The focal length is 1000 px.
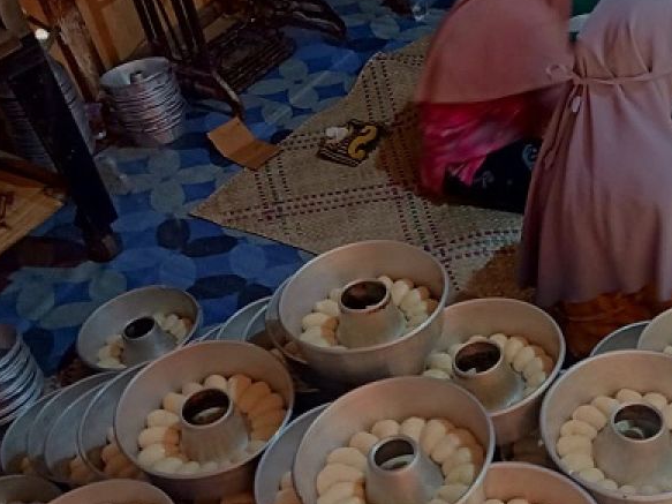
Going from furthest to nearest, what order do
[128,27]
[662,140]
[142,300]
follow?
[128,27] → [142,300] → [662,140]

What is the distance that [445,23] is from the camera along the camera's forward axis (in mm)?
3014

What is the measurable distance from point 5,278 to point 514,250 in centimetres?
182

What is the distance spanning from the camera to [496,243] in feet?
10.7

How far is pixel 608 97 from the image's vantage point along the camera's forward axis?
2.22 metres

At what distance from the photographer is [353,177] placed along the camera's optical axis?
373 centimetres

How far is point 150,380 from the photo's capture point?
6.98 ft

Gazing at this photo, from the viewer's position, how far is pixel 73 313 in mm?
3486

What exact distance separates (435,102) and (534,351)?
51.1 inches

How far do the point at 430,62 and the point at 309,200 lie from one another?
814mm

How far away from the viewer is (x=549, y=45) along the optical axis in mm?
2823

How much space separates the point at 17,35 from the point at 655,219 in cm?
202

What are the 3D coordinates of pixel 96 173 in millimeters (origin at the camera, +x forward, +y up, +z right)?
(3525, 270, -810)

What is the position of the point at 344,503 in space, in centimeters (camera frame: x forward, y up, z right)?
(171, -42, 2)

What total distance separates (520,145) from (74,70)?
2053 millimetres

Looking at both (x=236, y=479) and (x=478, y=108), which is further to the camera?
(x=478, y=108)

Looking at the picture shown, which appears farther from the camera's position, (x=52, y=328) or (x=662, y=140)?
(x=52, y=328)

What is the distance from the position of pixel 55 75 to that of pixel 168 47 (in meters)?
1.10

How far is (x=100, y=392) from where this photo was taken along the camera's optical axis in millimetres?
2310

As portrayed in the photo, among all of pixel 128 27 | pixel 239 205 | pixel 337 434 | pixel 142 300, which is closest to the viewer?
pixel 337 434

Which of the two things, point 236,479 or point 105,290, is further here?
point 105,290

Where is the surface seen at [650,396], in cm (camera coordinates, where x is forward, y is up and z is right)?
(187, -28, 60)

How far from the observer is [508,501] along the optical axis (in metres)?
1.75
